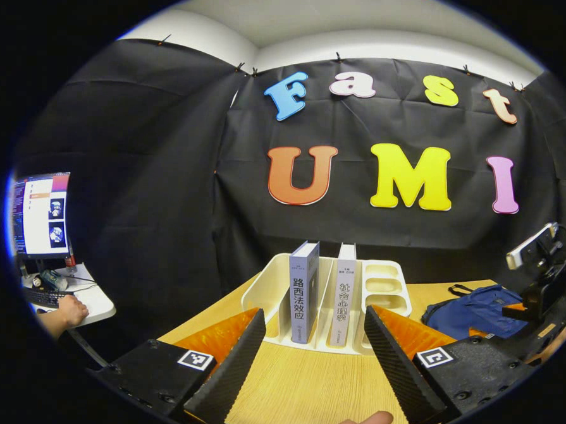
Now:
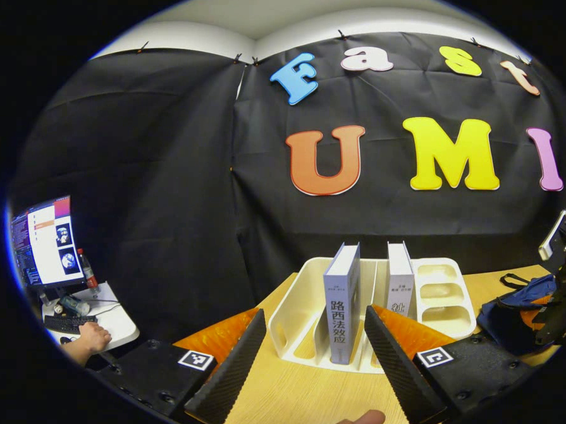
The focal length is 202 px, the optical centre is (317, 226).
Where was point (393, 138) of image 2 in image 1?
[361, 160]
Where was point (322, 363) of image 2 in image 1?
[284, 341]
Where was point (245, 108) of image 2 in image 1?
[237, 117]
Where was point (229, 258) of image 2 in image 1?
[202, 253]
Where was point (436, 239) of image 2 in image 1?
[387, 249]
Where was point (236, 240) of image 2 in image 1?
[210, 237]
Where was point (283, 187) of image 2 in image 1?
[260, 194]
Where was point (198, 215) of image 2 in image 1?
[180, 210]
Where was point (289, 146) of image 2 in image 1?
[270, 158]
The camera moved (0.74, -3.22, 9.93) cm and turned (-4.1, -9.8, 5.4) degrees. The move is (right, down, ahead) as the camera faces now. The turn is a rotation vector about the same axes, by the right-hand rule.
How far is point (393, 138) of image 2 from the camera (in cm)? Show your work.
Same point in image 1: (361, 160)
Lens distortion: too large to triangulate
Depth: about 59.9 cm
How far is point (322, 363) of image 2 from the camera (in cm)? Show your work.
Same point in image 1: (284, 341)
Lens distortion: too large to triangulate
Depth: about 30.8 cm
